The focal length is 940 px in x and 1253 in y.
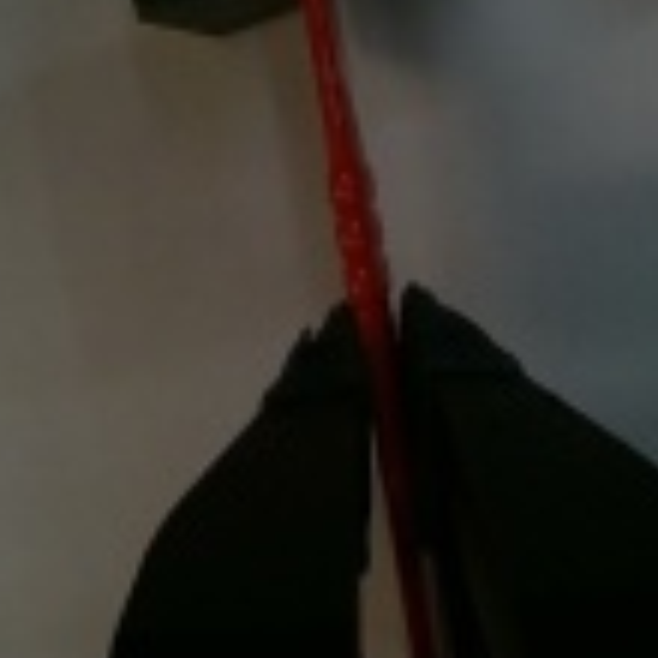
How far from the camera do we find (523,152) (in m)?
0.163

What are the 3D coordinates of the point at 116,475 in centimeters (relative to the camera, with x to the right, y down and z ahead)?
(-4.2, 2.1, 18.7)

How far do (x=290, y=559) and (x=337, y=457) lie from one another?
0.64 inches

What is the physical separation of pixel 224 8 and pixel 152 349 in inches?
2.32

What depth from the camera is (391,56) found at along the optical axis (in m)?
0.165

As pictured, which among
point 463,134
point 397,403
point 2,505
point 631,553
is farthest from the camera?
point 2,505

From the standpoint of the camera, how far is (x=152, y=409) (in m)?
0.183

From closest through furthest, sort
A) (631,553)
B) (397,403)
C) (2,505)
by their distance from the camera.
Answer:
(631,553)
(397,403)
(2,505)

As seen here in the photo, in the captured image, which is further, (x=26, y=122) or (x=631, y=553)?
(x=26, y=122)

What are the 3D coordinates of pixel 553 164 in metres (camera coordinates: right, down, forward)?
(0.039, -0.022, 0.162)

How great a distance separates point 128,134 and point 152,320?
0.027 m

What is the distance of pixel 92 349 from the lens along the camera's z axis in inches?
7.27

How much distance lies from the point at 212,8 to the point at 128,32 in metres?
0.042

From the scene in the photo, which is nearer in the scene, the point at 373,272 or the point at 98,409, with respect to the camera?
the point at 373,272

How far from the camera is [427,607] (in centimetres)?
12.0

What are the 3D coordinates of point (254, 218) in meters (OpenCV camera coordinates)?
(-0.014, -0.016, 0.175)

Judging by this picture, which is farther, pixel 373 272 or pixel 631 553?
pixel 373 272

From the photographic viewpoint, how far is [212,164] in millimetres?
175

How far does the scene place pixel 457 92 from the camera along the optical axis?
16.4 centimetres

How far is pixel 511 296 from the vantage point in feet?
0.545

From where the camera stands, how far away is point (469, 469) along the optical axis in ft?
0.309

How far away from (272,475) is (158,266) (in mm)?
91

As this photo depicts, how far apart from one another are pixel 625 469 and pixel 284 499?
0.033 metres
